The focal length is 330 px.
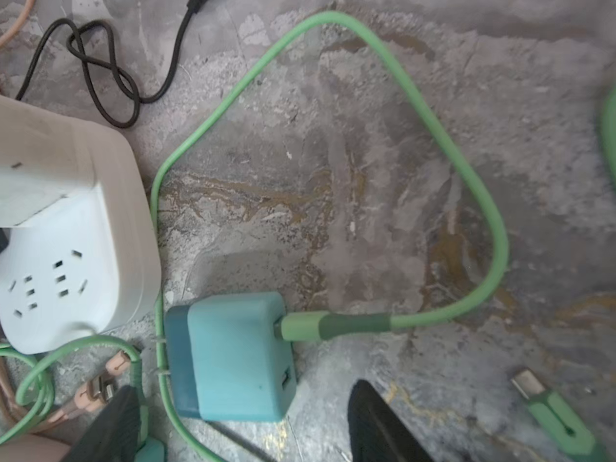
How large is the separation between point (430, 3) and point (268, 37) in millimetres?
61

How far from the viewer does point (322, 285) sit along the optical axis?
0.446 ft

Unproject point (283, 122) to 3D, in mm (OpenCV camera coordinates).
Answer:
(-11, -43, 137)

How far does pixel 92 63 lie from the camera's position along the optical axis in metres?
0.161

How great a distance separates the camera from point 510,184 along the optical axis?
4.77 inches

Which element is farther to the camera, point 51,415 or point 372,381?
point 51,415

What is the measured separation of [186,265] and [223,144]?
5.7cm

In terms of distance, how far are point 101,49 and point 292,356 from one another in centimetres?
18.0

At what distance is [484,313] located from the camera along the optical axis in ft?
0.407

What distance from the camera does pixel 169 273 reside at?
6.02 inches

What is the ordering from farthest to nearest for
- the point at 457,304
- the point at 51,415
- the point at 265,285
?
the point at 51,415 → the point at 265,285 → the point at 457,304

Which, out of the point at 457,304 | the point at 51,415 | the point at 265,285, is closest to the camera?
the point at 457,304

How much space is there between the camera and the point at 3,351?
171 mm

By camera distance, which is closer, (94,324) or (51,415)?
(94,324)

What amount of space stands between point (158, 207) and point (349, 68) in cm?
10.5

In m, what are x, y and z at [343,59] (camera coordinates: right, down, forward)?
(0.012, -0.063, 0.131)

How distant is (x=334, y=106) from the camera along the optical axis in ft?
0.434

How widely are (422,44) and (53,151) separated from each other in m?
0.139

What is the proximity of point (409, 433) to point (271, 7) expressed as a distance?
5.81 inches

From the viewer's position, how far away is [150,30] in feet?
0.495

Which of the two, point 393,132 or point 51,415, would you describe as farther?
point 51,415

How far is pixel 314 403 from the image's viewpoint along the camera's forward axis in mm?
138

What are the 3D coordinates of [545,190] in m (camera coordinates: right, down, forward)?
(0.071, -0.012, 0.119)
